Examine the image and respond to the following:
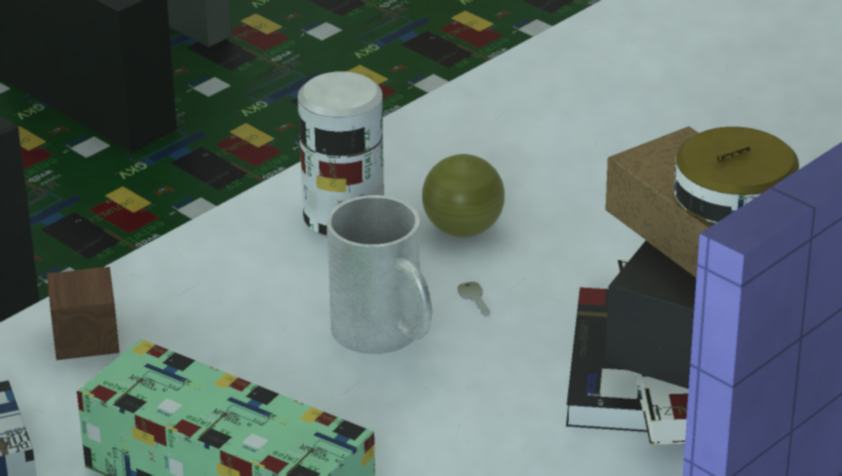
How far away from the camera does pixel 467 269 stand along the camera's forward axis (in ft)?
6.133

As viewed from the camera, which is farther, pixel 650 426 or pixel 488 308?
pixel 488 308

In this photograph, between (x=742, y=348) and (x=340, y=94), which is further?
(x=340, y=94)

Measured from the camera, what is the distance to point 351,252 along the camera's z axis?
173.1cm

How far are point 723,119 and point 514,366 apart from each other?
0.398 m

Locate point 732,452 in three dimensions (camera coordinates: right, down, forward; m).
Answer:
(0.118, 0.082, 0.901)

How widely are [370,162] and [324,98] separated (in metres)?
0.064

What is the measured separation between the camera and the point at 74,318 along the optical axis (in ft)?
5.764

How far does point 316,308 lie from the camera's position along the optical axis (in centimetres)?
182.7

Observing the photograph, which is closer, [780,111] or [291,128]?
[780,111]

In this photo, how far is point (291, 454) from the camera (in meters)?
1.573

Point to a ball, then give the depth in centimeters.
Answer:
[463,195], 186.2 centimeters

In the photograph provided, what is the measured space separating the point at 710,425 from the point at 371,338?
2.902 feet

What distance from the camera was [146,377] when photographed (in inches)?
64.69

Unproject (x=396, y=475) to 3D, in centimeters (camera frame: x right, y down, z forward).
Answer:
(-1.7, 16.7, 166.3)

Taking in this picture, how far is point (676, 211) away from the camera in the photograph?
1.657m

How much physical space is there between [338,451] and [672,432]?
244 millimetres

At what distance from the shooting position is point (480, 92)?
82.38 inches
